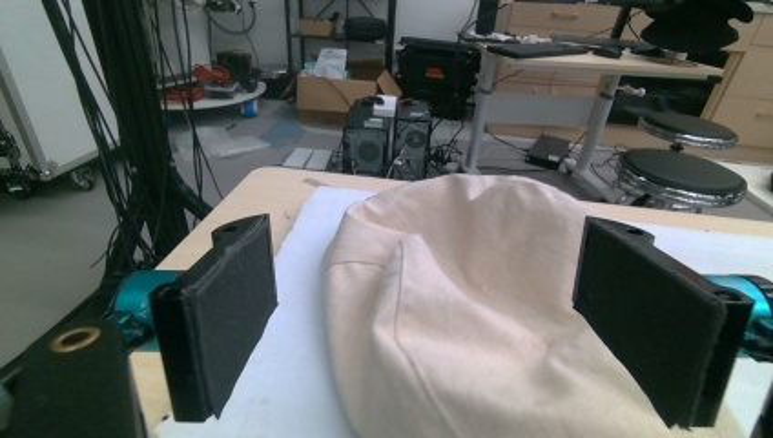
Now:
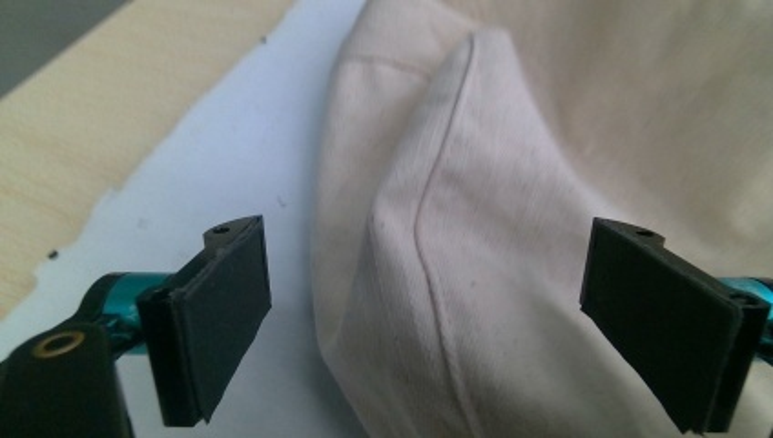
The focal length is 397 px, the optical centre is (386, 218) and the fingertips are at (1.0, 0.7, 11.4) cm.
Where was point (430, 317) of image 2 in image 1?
[412, 370]
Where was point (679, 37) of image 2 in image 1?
[505, 222]
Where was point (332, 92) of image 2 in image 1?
[327, 284]
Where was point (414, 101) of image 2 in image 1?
[377, 279]
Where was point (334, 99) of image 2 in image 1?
[330, 288]
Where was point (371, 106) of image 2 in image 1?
[353, 287]
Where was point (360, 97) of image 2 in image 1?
[345, 284]
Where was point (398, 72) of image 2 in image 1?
[363, 266]
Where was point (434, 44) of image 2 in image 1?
[381, 248]
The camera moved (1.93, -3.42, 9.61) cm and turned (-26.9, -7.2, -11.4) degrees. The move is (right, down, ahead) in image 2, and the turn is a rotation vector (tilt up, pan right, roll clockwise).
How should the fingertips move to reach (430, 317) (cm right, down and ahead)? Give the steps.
Match in image 1: (412, 370)
Lens distortion: small
Without the rotation = (412, 370) rotated by (26.9, 7.2, 11.4) degrees = (449, 185)
Parallax in y = 185 − 317 = -132 px
Pixels from centre = 185 − 218 = -33 px
Depth = (focal length × move down − pixels from centre × move ahead) ÷ parallax = (397 × (-3.42) − (-33) × 9.61) ÷ (-132) = (-1357.74 − (-317.13)) ÷ (-132) = -1040.61 ÷ (-132) = 7.9 cm
Right of the camera = (x − centre x) × depth ÷ focal length = (430 − 386) × 7.9 ÷ 397 = 0.9 cm
Down from the camera = (y − centre y) × depth ÷ focal length = (317 − 218) × 7.9 ÷ 397 = 2.0 cm
From the fingertips = (right, down, depth) − fingertips = (0.9, 2.0, 7.9) − (1.0, 0.7, 11.4) = (-0.1, 1.3, -3.5) cm
Between the fingers? maybe
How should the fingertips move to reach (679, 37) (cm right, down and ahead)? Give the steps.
Match in image 1: (505, 222)
Lens distortion: small
Without the rotation = (505, 222) rotated by (26.9, 7.2, 11.4) degrees = (595, 52)
Parallax in x = 595 − 679 = -84 px
Pixels from centre = 595 − 386 = 209 px
Depth = (focal length × move right − pixels from centre × move ahead) ÷ parallax = (397 × 1.93 − 209 × 9.61) ÷ (-84) = (766.21 − 2008.49) ÷ (-84) = -1242.28 ÷ (-84) = 14.8 cm
Right of the camera = (x − centre x) × depth ÷ focal length = (679 − 386) × 14.8 ÷ 397 = 10.9 cm
Down from the camera = (y − centre y) × depth ÷ focal length = (37 − 218) × 14.8 ÷ 397 = -6.7 cm
From the fingertips = (right, down, depth) − fingertips = (10.9, -6.7, 14.8) − (1.0, 0.7, 11.4) = (9.9, -7.4, 3.4) cm
Between the fingers? no
